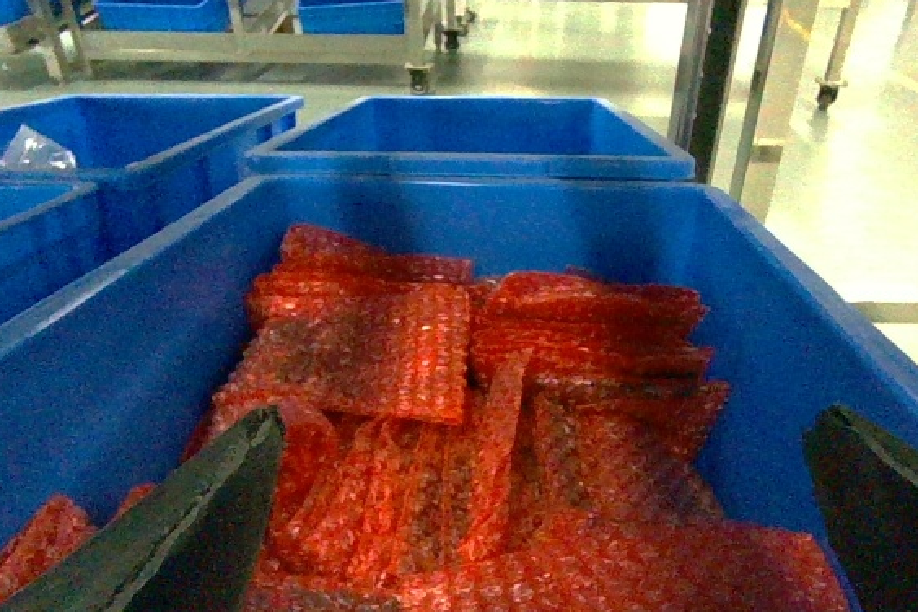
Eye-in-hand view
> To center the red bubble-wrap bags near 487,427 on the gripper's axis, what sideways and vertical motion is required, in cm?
You'd move 0.9 centimeters left and 16.5 centimeters down.
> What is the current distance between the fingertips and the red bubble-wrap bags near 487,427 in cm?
Looks like 24.3 centimeters.
